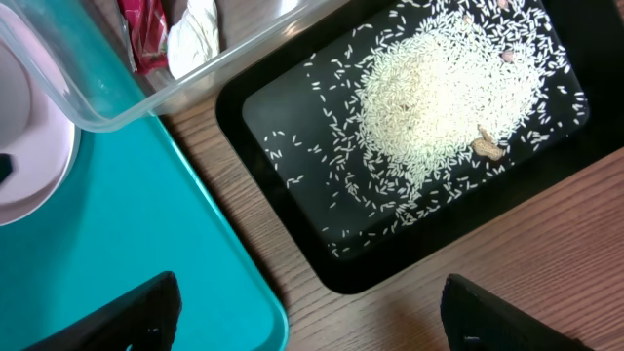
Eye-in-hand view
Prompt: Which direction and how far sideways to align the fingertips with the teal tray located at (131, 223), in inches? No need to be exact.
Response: Approximately 6 inches to the left.

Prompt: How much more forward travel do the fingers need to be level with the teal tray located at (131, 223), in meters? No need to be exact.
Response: Still 0.16 meters.

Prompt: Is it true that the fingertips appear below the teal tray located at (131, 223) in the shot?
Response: Yes.

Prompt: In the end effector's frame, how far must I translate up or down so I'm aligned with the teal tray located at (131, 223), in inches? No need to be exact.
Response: The up/down move of the end effector in its own frame that lines it up with the teal tray located at (131, 223) is 3 inches down.

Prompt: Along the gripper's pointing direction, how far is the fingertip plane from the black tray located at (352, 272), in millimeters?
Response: 140 millimeters or so.

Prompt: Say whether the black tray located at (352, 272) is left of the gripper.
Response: No

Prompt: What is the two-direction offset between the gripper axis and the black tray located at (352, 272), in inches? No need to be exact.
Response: You'd move 1 inch to the right and 5 inches down.

